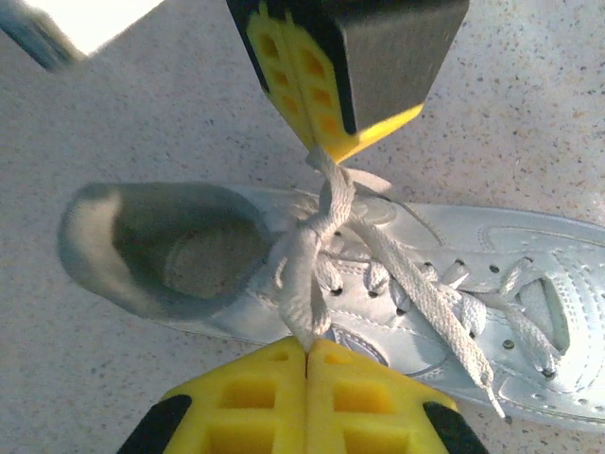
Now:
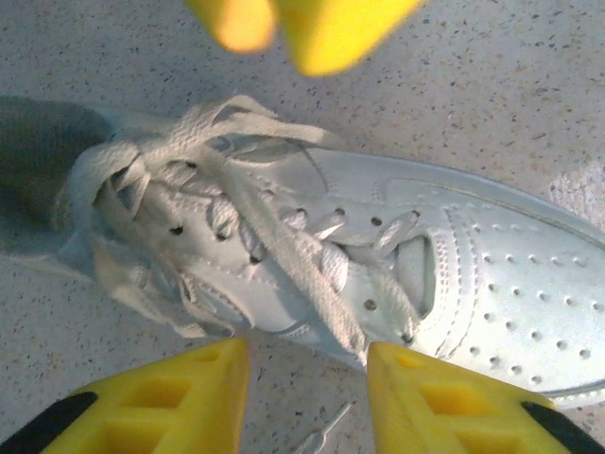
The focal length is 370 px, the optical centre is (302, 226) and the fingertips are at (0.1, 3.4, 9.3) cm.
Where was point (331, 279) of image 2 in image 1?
[472, 324]
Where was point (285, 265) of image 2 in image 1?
[427, 313]
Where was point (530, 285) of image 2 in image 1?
out of view
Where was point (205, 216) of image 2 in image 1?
[363, 278]
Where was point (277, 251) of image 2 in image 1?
[420, 302]
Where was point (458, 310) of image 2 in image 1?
[590, 345]
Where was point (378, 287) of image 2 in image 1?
[516, 328]
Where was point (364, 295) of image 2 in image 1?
[502, 336]
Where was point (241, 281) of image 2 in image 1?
[388, 331]
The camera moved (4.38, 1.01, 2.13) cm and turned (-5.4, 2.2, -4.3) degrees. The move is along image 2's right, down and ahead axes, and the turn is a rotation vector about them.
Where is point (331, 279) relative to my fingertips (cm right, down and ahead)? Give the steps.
Match in image 1: (472, 324)
Lens distortion: small
Corrected for the turn = (472, 324) rotated by (5.4, -2.2, 4.3) degrees = (445, 298)
Disparity in x = 445 - 331 = 114 px
Pixels from centre = 445 - 302 = 143 px
Depth = (focal length × move right - pixels from centre × move ahead) / disparity = (370 × 4.38 - 143 × 2.13) / 114 = (1620.6 - 304.59) / 114 = 1316.01 / 114 = 11.5 cm
Right of the camera = (x - centre x) × depth / focal length = (331 - 302) × 11.5 / 370 = 0.9 cm
Down from the camera = (y - centre y) × depth / focal length = (279 - 226) × 11.5 / 370 = 1.6 cm
Offset = (right, down, depth) - fingertips = (0.9, 1.6, 11.5) - (0.1, 3.4, 9.3) = (0.8, -1.8, 2.2) cm
Would the fingertips close on that exact spot? no
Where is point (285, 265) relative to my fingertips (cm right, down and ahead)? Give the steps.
Match in image 1: (427, 313)
Lens distortion: small
Corrected for the turn = (427, 313) rotated by (5.4, -2.2, 4.3) degrees = (404, 284)
Disparity in x = 404 - 285 = 119 px
Pixels from centre = 404 - 302 = 102 px
Depth = (focal length × move right - pixels from centre × move ahead) / disparity = (370 × 4.38 - 102 × 2.13) / 119 = (1620.6 - 217.26) / 119 = 1403.34 / 119 = 11.8 cm
Right of the camera = (x - centre x) × depth / focal length = (285 - 302) × 11.8 / 370 = -0.5 cm
Down from the camera = (y - centre y) × depth / focal length = (265 - 226) × 11.8 / 370 = 1.2 cm
Offset = (right, down, depth) - fingertips = (-0.5, 1.2, 11.8) - (0.1, 3.4, 9.3) = (-0.6, -2.2, 2.5) cm
Would the fingertips close on that exact spot? no
